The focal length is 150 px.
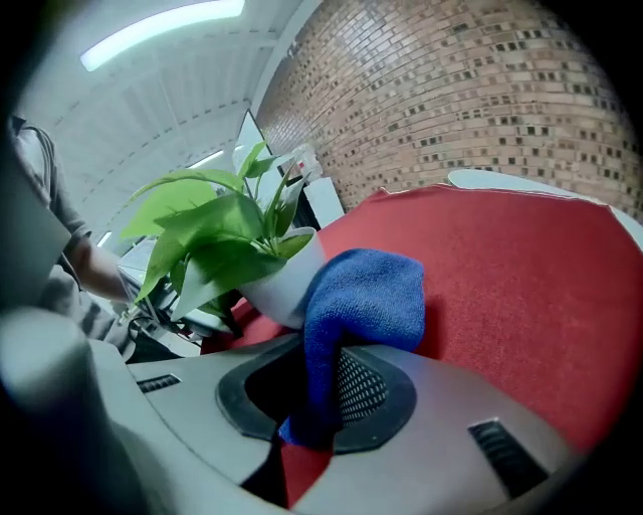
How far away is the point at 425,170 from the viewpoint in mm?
1037

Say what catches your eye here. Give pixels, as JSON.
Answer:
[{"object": "blue cloth", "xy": [361, 297]}, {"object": "red table", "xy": [521, 271]}]

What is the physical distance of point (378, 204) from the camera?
1.337ft

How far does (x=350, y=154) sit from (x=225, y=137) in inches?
171.32

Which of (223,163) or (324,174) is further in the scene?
(223,163)

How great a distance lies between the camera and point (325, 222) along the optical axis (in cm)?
218.5

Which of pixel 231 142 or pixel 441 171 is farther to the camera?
pixel 231 142

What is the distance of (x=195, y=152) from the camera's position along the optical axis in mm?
3147

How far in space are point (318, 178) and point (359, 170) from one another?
1.976 feet

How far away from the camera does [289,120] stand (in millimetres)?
1866

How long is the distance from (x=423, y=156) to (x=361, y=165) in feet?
2.35

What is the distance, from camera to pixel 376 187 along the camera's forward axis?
157.8 cm

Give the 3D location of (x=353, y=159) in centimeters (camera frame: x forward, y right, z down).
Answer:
(156.9, 41.7, -117.4)

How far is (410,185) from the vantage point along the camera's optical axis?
1240 mm

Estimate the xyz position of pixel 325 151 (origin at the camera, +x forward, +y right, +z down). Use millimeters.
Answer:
(1809, 102, -1470)

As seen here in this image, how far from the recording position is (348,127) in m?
1.32

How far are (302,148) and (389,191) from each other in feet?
4.02

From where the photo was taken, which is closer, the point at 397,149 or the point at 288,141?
the point at 397,149
